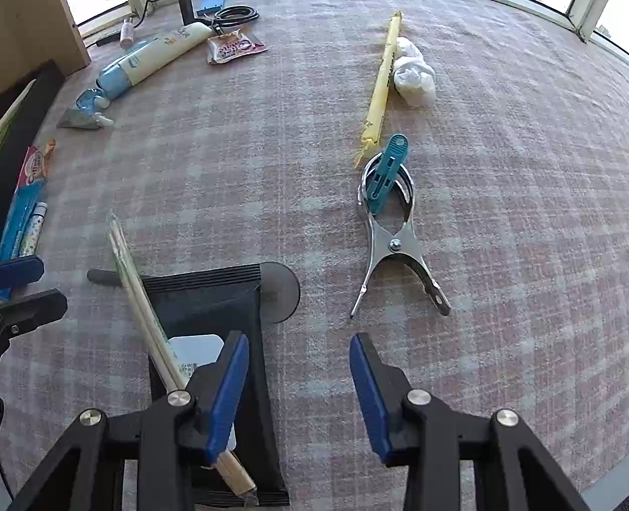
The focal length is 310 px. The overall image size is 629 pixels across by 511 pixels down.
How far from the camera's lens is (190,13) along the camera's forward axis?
287 millimetres

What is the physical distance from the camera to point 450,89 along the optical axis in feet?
0.829

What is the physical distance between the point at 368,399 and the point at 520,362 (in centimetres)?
15.6

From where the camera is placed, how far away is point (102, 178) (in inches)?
8.75

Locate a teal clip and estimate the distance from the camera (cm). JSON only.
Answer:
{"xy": [385, 171], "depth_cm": 18.8}

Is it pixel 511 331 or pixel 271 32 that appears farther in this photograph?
pixel 271 32

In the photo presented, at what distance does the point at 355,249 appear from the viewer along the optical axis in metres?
0.197

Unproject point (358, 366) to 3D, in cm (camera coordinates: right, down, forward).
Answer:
(1.5, 3.7, 9.9)

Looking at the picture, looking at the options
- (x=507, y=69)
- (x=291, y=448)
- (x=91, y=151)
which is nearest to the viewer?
(x=291, y=448)

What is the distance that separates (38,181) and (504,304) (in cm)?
42.3

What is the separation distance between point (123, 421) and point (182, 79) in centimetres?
31.6

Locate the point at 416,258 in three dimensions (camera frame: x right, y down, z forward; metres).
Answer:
(0.060, 0.002, 0.175)

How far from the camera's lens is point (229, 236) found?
201 millimetres

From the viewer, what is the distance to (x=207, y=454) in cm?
6.0

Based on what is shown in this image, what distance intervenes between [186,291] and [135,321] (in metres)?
0.048

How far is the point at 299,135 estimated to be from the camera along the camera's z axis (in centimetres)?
22.9

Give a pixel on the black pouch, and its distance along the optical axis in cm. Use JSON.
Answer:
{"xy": [217, 306], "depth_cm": 17.1}

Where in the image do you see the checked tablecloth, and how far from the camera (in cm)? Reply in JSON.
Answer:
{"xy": [498, 176], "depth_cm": 21.8}

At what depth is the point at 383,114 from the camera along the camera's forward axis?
0.218 metres

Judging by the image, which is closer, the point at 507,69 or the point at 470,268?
the point at 470,268
